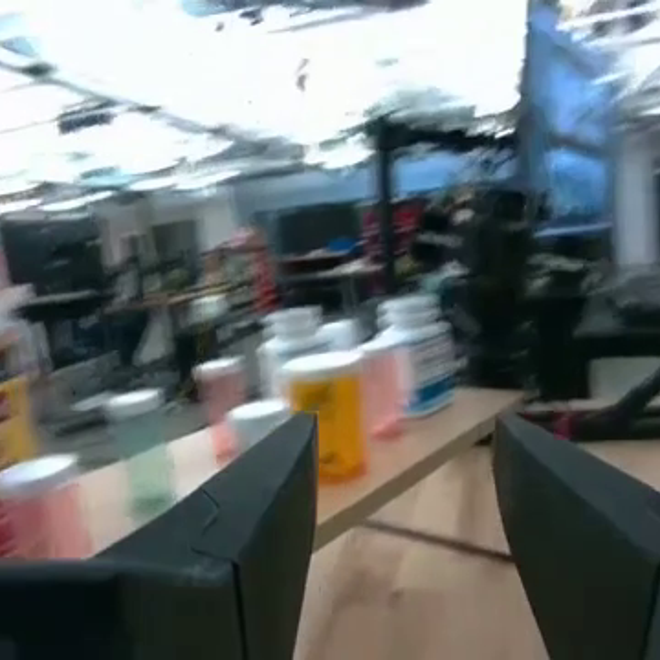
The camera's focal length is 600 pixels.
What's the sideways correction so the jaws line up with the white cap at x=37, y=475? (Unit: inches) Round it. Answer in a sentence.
Lining my fingers up with the white cap at x=37, y=475 takes a sideways move of 6 in left.
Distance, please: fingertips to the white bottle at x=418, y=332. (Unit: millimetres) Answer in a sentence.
Measured from the fingertips, the white bottle at x=418, y=332 is 319 mm away.
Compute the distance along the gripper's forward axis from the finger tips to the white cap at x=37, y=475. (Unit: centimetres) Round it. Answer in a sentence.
The gripper's remaining advance to be level with the white cap at x=37, y=475 is 12 cm.
